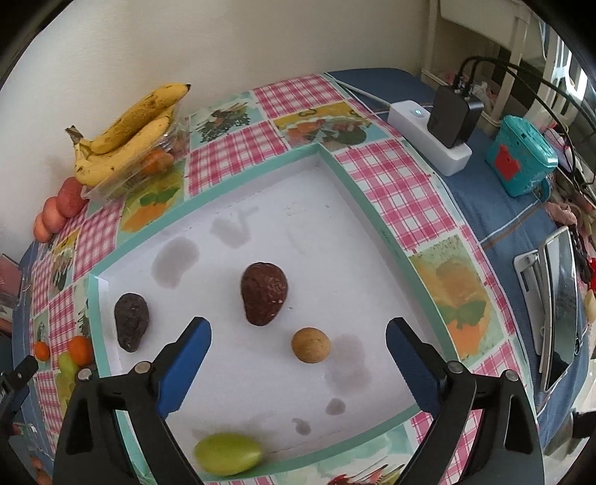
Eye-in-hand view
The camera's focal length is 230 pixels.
- If the white power strip were nudged slightly to the right in the image, would the gap between it and the small round tan fruit seen at column 311, row 346 in the photo shrink?
- no
- Starting at the camera, which would the arm touch after the longer straight move, the white power strip or the small round tan fruit seen at column 311, row 346?
- the white power strip
- If the image were cropped to keep only x < width / 2, would the white power strip be cut out?
- yes
